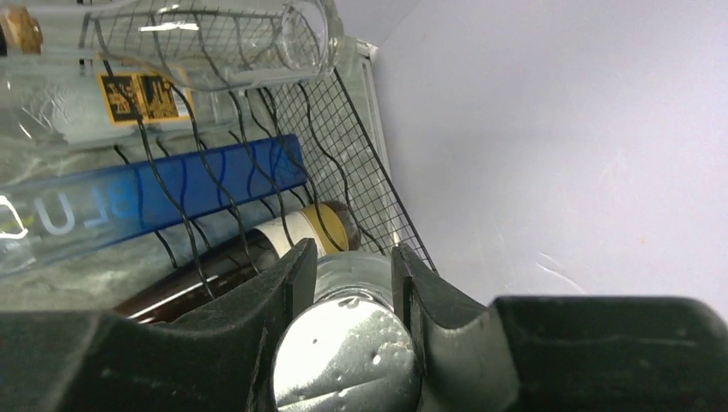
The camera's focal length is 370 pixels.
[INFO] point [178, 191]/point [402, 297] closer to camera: Point [402, 297]
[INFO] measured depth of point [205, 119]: 367 millimeters
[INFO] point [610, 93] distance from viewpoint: 371 millimeters
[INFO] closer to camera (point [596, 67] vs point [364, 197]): Point [596, 67]
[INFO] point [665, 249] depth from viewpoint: 329 millimeters
